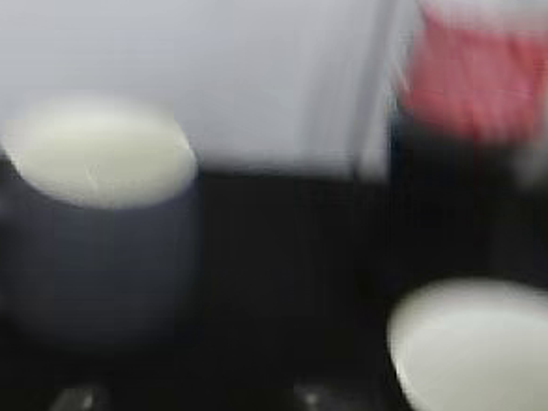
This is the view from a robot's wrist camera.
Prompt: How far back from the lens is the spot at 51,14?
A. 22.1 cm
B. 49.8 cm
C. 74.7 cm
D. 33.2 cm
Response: B

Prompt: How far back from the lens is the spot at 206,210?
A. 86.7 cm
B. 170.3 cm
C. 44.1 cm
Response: C

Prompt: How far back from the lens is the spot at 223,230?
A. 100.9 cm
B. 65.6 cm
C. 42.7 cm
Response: C

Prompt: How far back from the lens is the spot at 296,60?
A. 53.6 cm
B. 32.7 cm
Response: A

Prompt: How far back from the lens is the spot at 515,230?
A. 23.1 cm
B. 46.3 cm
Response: B

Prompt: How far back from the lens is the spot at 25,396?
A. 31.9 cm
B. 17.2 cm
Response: A

